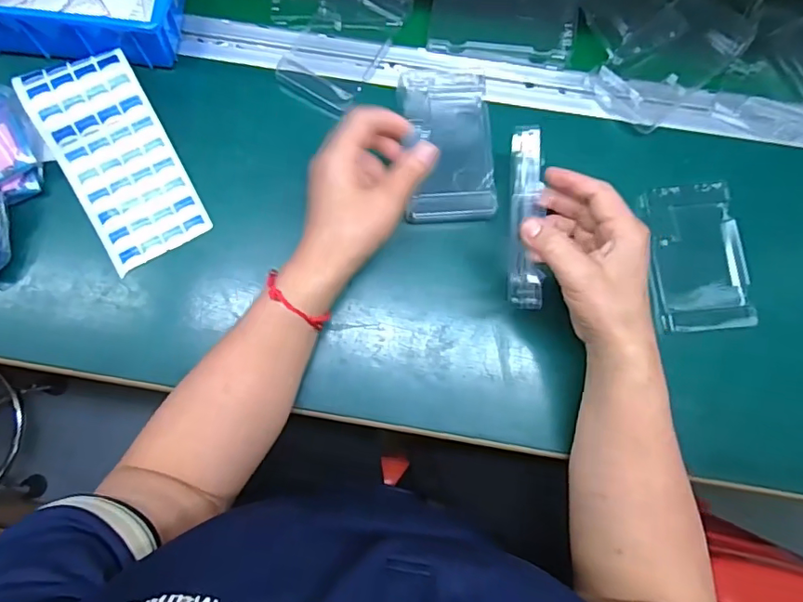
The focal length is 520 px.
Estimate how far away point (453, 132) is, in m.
0.435
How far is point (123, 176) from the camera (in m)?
0.434
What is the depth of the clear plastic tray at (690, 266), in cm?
44.4
